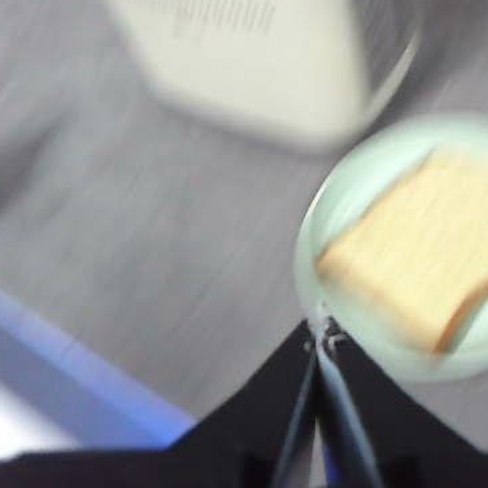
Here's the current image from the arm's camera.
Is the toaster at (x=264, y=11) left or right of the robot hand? left
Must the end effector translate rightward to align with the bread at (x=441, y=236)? yep
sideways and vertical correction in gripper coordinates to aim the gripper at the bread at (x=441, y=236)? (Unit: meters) right by 0.089 m and down by 0.099 m
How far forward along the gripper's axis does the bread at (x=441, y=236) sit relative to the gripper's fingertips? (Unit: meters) approximately 0.290 m
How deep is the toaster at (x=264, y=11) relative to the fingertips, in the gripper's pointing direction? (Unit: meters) approximately 0.314 m
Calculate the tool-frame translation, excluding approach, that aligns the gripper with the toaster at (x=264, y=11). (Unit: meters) left by 0.036 m and up by 0.054 m
